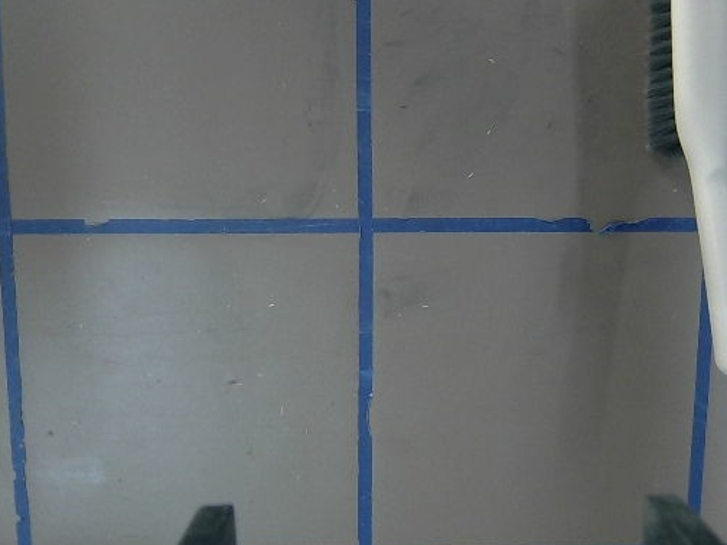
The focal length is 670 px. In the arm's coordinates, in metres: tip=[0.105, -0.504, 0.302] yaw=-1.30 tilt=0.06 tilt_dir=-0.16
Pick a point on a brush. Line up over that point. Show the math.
Brush: at (694, 84)
Going straight down, the gripper lands at: (396, 335)
Offset right in the picture ≈ 0.174 m
Offset up in the picture ≈ 0.152 m
Picture right, in the arm's axes = (cos(yaw), sin(yaw)) = (cos(-1.30), sin(-1.30)) = (0.267, -0.964)
Picture up, in the arm's axes = (-sin(yaw), cos(yaw)) = (0.964, 0.267)
Move = offset right * picture right + offset up * picture up = 0.174 * (0.267, -0.964) + 0.152 * (0.964, 0.267) = (0.193, -0.127) m
Goal = tip + move = (0.105, -0.504) + (0.193, -0.127) = (0.298, -0.631) m
Length of the move = sqrt(0.193^2 + (-0.127)^2) = 0.231 m
Lined up before the move (within 0.02 m)? 0.231 >= 0.02, so no
